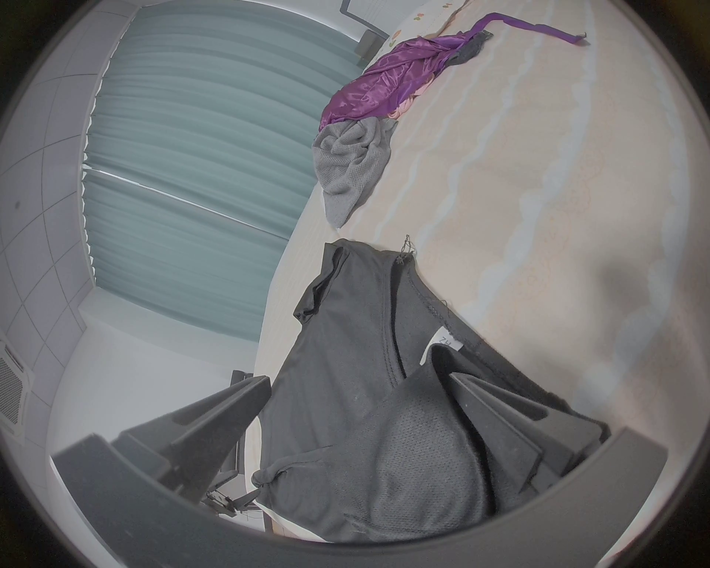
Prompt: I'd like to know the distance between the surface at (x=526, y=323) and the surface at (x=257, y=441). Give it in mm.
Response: roughly 737 mm

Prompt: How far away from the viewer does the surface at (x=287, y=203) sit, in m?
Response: roughly 1.462 m

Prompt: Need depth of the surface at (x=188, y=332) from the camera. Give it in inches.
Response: roughly 76.6 in

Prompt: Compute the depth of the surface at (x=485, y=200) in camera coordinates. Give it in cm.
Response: roughly 11.3 cm

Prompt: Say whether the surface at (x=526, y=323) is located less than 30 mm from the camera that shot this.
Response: no

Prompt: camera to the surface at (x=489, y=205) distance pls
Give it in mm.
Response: roughly 110 mm

